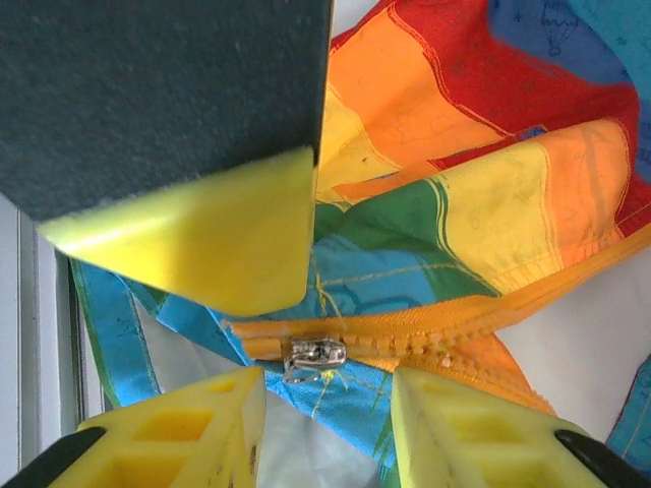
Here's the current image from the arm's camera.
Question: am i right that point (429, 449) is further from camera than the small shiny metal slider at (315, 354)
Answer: No.

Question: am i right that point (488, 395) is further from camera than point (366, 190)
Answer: No.

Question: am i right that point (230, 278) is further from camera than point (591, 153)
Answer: No.

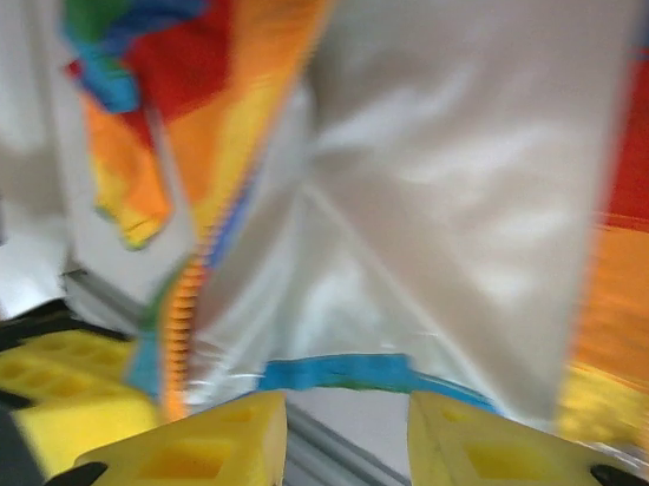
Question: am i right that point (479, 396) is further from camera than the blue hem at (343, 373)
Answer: No.

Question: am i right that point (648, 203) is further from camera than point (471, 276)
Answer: No.

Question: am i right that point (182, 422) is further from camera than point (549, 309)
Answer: No.

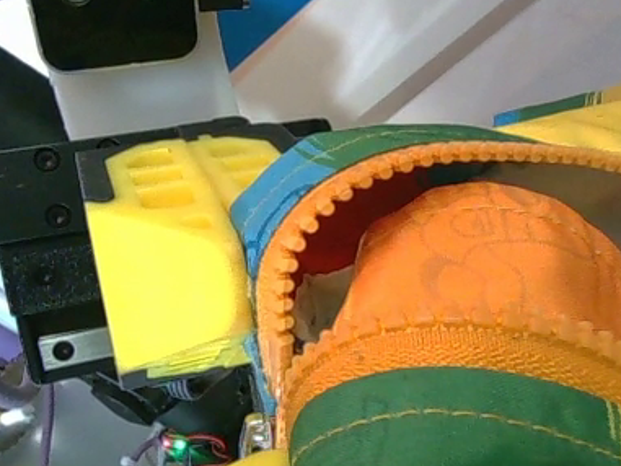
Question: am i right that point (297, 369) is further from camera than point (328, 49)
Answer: No.

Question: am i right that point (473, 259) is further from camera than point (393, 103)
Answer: No.

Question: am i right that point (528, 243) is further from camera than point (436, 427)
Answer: Yes.

